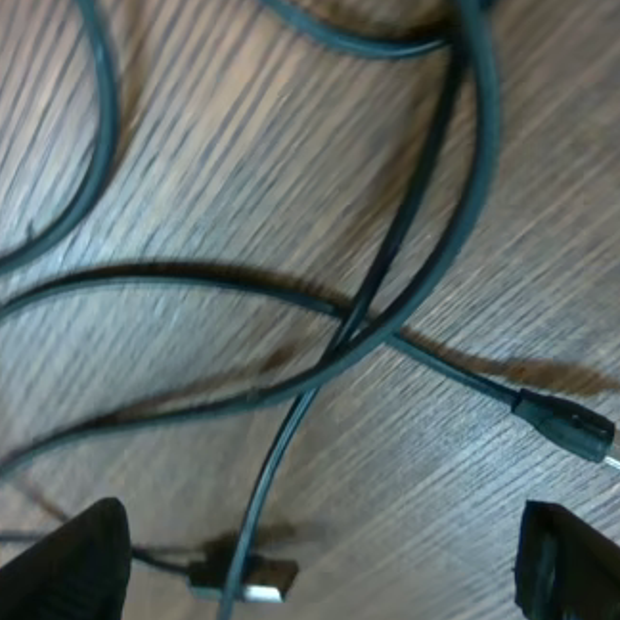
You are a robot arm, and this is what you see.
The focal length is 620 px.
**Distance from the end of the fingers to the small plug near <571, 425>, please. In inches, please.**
2.5 in

